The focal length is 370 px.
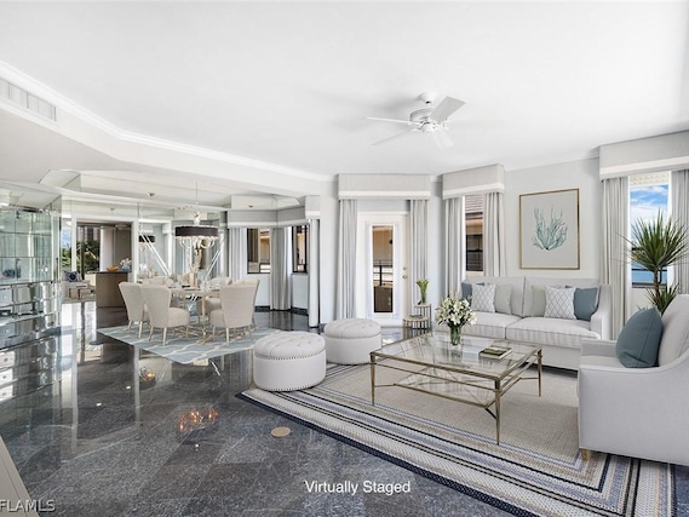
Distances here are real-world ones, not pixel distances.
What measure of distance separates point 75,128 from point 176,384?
2575mm

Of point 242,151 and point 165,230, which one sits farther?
point 165,230

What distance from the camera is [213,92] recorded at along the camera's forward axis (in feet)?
10.6

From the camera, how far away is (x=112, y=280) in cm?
936

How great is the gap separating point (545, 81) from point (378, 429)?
3045 millimetres

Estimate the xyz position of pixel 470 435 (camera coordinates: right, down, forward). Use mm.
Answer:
(890, 1244, 2581)

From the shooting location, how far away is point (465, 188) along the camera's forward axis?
234 inches

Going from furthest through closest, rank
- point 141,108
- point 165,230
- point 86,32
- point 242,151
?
point 165,230
point 242,151
point 141,108
point 86,32

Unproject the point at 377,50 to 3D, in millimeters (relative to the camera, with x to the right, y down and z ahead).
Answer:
(229, -1435, 2548)

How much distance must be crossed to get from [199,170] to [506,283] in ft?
14.3

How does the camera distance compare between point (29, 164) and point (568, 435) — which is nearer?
point (568, 435)

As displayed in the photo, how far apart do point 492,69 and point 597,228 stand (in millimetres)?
3232

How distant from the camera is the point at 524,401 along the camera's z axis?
10.3 ft

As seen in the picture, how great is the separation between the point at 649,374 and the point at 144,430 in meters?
3.33

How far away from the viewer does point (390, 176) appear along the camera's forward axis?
6.28 metres

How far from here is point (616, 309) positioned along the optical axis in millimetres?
4514

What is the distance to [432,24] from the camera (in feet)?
7.46

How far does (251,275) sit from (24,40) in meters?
6.78

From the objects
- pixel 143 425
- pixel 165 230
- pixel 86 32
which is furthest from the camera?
pixel 165 230

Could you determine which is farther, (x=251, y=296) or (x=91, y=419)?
(x=251, y=296)

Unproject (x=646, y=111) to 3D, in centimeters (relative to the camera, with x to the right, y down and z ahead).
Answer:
(302, -146, 360)

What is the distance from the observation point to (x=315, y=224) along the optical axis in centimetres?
663

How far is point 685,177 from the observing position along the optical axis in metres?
4.13
